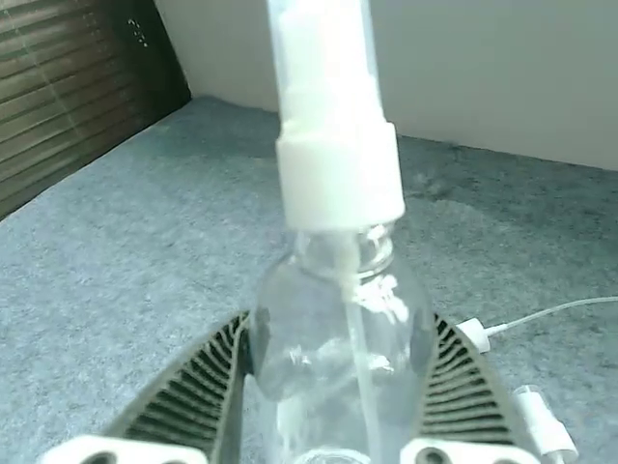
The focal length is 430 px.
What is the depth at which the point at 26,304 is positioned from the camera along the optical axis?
0.43 m

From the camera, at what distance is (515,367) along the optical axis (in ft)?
0.95

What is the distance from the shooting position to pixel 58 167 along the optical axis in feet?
2.08

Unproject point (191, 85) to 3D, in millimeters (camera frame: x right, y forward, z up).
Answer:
(-216, 734, 246)

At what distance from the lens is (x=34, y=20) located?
1.815 ft

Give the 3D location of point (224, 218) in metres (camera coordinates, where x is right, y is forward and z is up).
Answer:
(-0.105, 0.474, 0.014)

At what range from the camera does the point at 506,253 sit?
363mm

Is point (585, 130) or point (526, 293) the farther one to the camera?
point (585, 130)

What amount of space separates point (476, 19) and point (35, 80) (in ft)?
1.81

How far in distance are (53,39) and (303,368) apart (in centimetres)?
65.7

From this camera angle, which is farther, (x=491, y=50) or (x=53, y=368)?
(x=491, y=50)

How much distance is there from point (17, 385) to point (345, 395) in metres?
0.38

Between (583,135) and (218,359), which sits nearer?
(218,359)

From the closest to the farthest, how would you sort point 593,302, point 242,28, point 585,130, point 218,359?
point 218,359, point 593,302, point 585,130, point 242,28

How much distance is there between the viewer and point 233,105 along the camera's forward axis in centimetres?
69.2

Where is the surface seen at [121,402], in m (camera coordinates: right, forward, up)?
(-0.150, 0.329, -0.128)

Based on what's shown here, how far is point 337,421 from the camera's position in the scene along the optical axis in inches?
4.00

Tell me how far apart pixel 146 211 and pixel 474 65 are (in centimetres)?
39.2

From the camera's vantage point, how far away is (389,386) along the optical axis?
0.324ft

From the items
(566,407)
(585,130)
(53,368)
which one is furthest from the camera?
(585,130)

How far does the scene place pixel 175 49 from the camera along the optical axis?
69.6 cm

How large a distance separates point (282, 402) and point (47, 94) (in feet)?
2.13

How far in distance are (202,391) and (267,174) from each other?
448 mm
